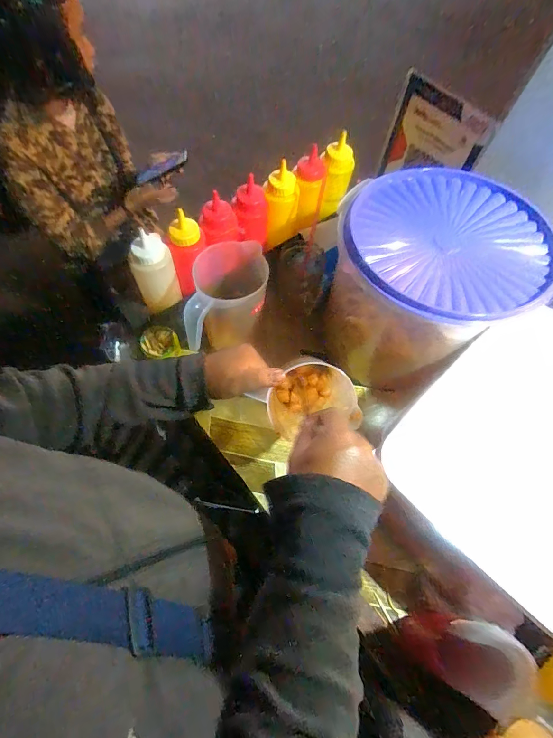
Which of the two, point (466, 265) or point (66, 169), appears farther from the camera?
point (66, 169)

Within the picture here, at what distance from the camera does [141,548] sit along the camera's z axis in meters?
0.27

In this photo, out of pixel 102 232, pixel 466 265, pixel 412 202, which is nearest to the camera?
pixel 466 265

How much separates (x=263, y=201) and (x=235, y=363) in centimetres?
27.8

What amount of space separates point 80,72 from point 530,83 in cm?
95.9

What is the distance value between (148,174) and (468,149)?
0.84m

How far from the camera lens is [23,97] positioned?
0.92m

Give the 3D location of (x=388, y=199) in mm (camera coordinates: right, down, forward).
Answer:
(140, -211, 495)

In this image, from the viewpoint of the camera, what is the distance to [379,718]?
0.37m

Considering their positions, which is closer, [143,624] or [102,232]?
[143,624]

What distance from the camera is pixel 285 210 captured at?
1.982ft

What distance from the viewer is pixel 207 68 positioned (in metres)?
1.70

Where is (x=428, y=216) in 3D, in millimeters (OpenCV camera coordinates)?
(188, -188, 490)

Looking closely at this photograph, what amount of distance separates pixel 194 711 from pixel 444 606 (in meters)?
0.36

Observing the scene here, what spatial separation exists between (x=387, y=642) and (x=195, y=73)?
6.736 ft

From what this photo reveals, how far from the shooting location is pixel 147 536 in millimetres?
285

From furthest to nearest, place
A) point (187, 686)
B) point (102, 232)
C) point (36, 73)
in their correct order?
point (102, 232) → point (36, 73) → point (187, 686)

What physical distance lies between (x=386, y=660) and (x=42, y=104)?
135.6cm

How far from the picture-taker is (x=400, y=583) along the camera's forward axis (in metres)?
0.47

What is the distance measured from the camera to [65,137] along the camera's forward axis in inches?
37.58

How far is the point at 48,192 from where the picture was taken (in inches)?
37.60

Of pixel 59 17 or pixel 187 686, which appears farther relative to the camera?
pixel 59 17

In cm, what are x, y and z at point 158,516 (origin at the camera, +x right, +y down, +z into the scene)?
(-11.2, 14.0, 31.0)
